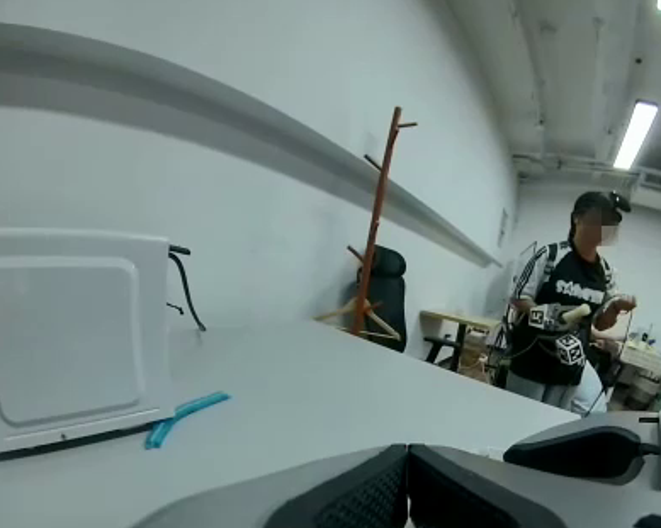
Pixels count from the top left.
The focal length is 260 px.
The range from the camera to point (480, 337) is 2.83 m.
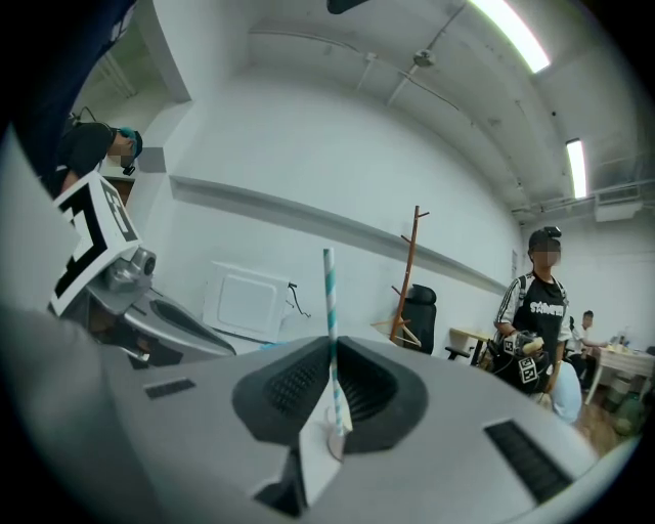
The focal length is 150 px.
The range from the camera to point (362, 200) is 1.12 m.
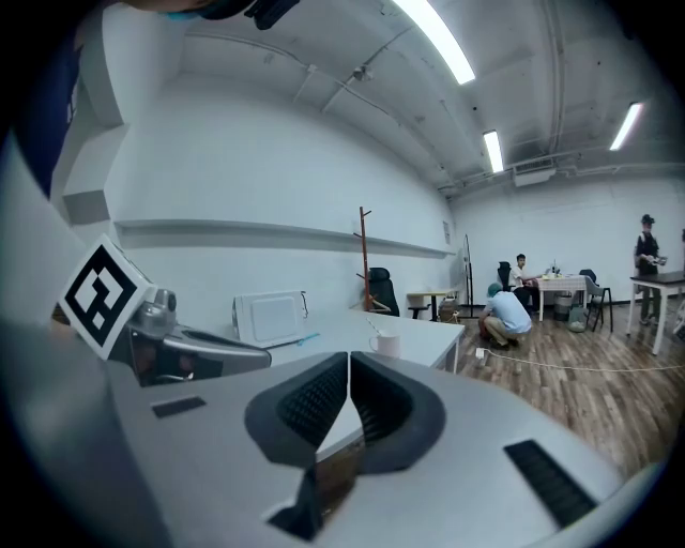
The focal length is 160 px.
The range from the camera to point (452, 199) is 3.75 m.
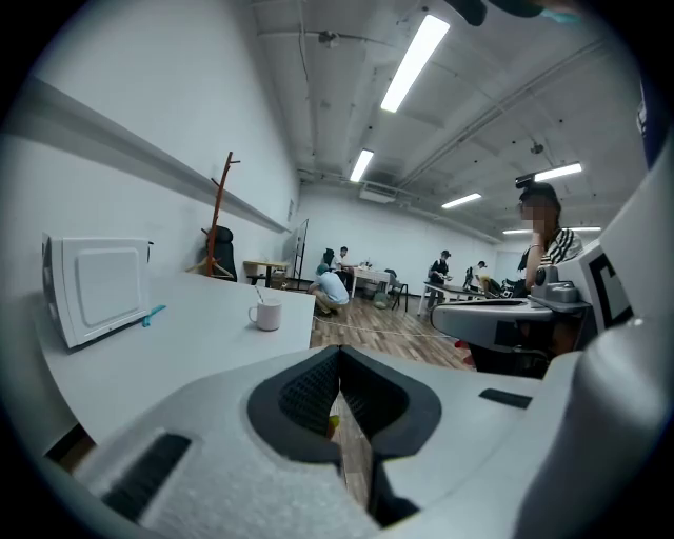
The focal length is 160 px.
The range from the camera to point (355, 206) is 4.55 m.
